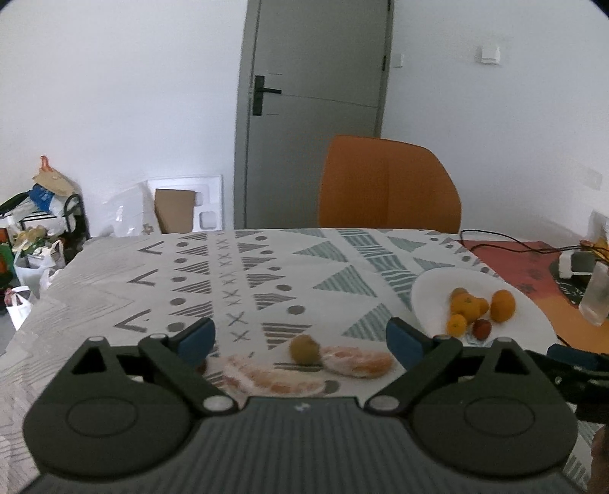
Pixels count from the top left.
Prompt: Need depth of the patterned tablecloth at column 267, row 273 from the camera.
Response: 14.0 in

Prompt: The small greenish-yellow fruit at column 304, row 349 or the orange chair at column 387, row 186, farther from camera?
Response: The orange chair

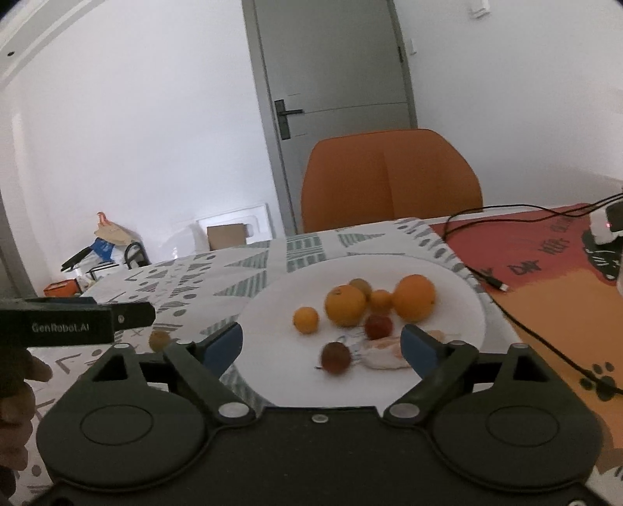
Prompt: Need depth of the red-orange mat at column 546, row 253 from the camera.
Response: 12.5 in

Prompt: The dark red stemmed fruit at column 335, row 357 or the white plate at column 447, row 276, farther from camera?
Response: The white plate

